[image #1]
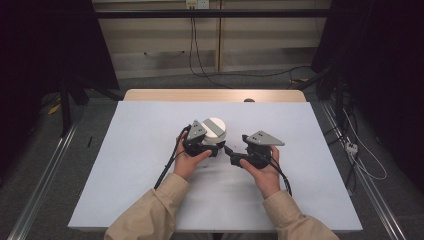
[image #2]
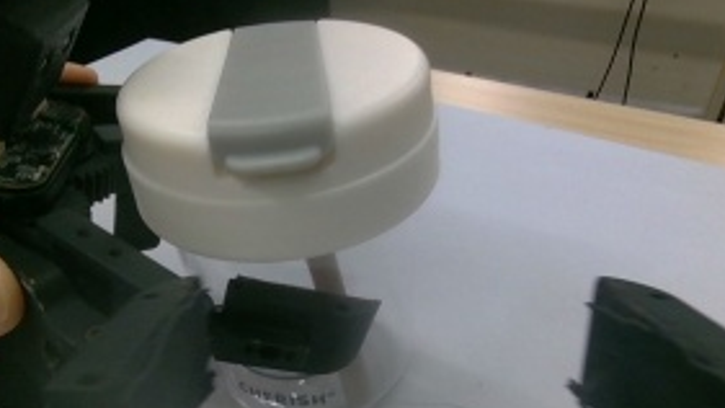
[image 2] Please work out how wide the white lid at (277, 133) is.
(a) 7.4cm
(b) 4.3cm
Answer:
a
